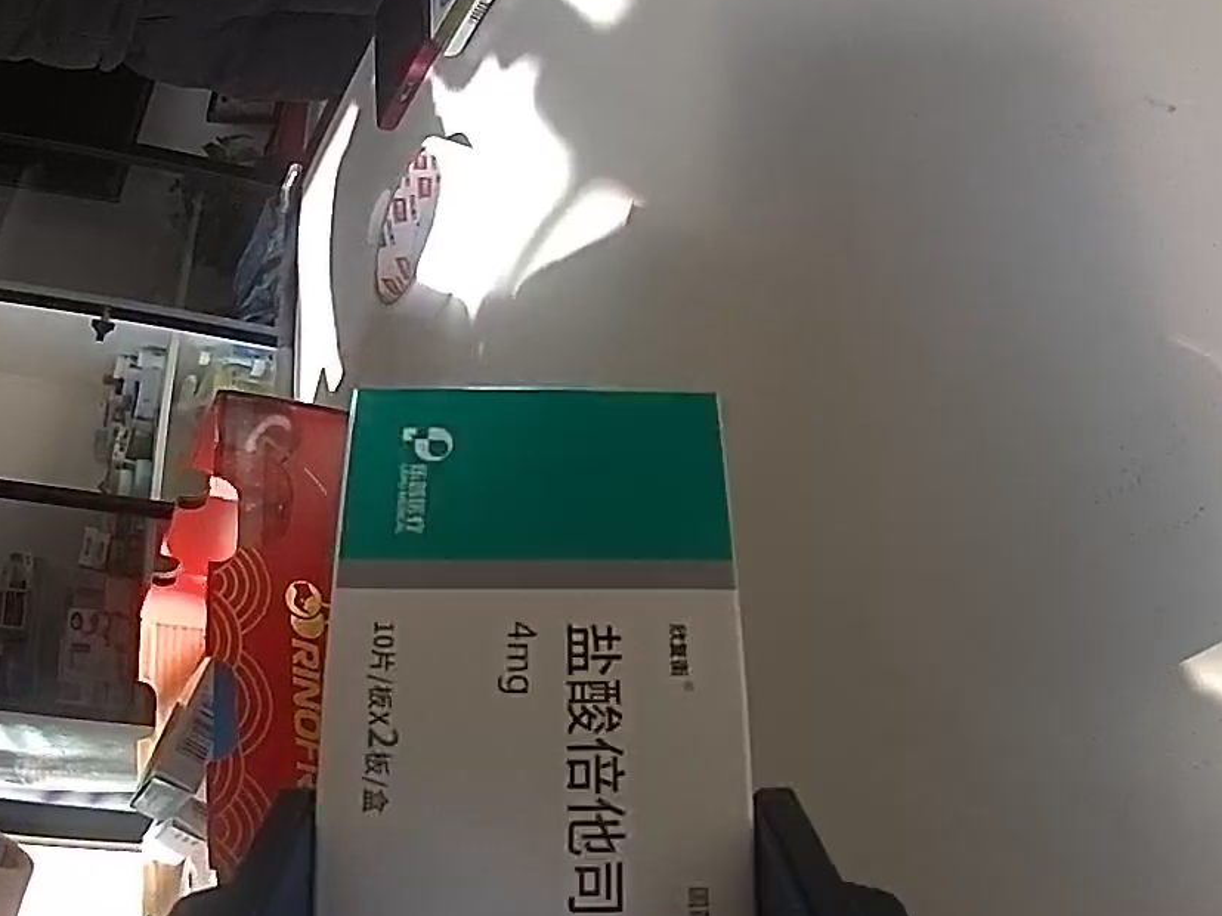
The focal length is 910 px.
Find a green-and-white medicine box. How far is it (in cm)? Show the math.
Pixel: (541, 760)
Edges: (315, 782), (751, 782)
Size in pixels = 751 - 315 = 436 px
True size ≈ 5.9 cm
Distance = focal length × true size / size in pixels = 910 × 5.9 / 436 = 12.3 cm
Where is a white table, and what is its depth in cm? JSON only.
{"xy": [1132, 169], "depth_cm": 12.5}
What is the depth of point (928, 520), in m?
0.164
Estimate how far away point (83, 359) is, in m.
1.794
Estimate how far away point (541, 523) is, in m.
0.135
